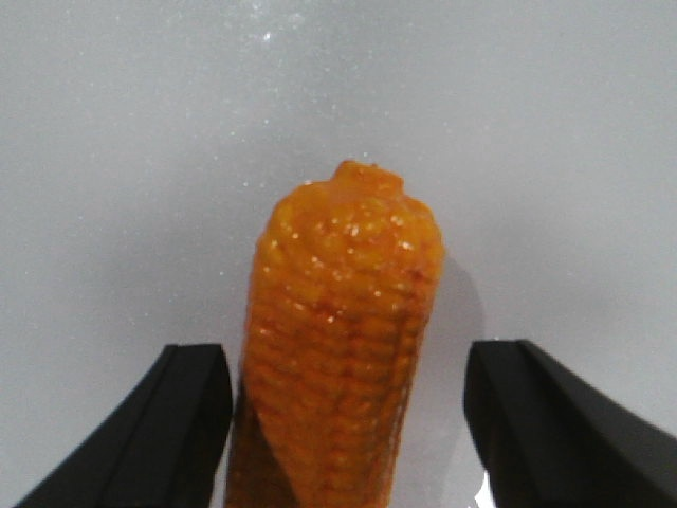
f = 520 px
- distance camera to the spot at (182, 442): 0.08 meters.
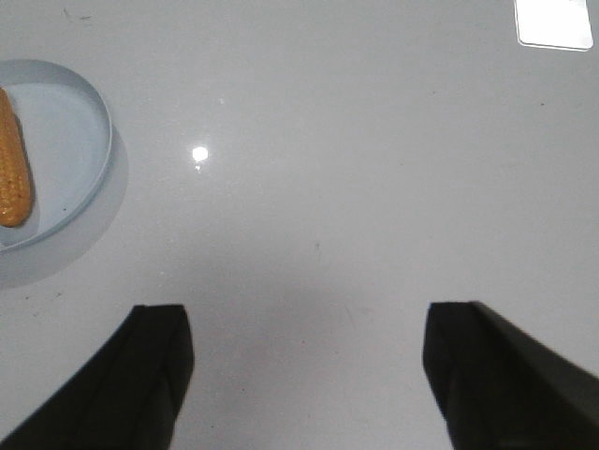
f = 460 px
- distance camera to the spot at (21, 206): 0.36 meters.
